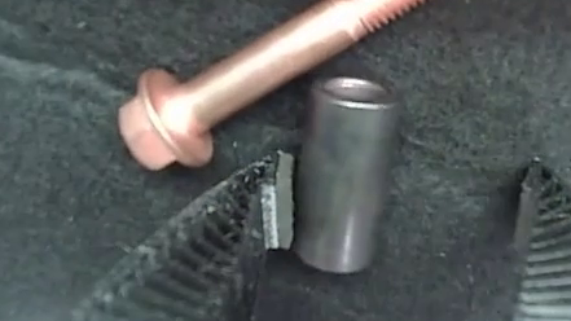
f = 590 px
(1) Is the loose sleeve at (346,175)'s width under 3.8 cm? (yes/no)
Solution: Yes
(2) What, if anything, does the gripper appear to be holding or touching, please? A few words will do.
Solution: Nothing gripped; left fingertip against or beside grey cylinder
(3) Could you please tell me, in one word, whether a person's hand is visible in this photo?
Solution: No
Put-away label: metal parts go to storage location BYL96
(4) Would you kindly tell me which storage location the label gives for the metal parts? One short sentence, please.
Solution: The label gives storage location BYL96.
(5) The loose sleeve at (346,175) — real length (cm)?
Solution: 4.3 cm
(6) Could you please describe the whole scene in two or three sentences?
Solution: A copper-coloured flanged bolt and a hollow grey metal cylinder lie on a dark, textured surface. Two black, ribbed gripper fingers reach in from the lower left and the right, with the left fingertip right beside the cylinder.
